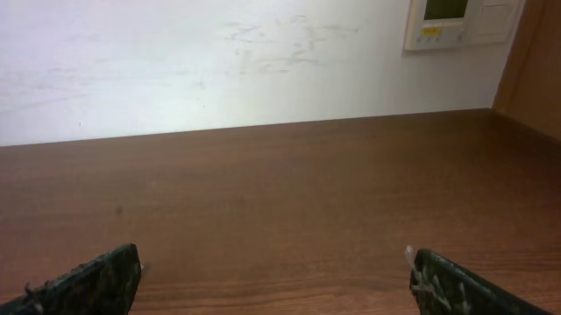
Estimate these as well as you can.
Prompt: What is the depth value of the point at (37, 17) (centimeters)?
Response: about 49.6 cm

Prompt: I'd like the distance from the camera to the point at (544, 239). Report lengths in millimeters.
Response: about 315 mm

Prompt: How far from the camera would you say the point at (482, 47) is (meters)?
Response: about 0.593 m

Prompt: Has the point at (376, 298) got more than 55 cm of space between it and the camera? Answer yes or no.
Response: no

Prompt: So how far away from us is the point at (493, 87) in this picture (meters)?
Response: about 0.638 m

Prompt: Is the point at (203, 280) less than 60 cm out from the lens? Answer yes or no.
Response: yes

